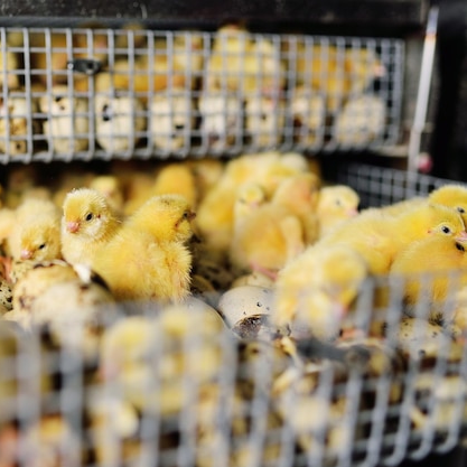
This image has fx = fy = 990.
- the fluffy yellow chick near (150, 252) depth (from camera): 41.0 centimeters
- the fluffy yellow chick near (150, 252) est. width: 3.6 centimeters
